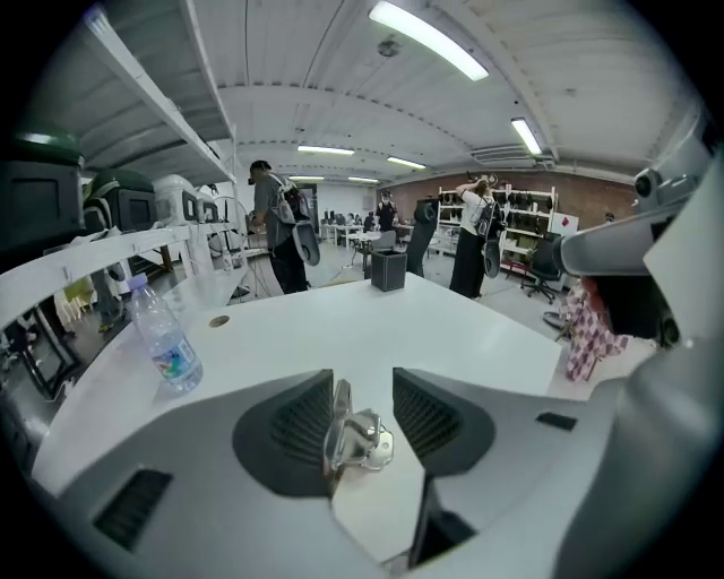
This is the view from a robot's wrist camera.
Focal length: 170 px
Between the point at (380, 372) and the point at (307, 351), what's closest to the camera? the point at (380, 372)
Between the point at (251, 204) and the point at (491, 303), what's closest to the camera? the point at (491, 303)
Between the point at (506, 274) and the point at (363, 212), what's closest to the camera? the point at (506, 274)
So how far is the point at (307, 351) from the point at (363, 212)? around 5.45 metres
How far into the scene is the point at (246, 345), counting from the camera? around 0.31 metres
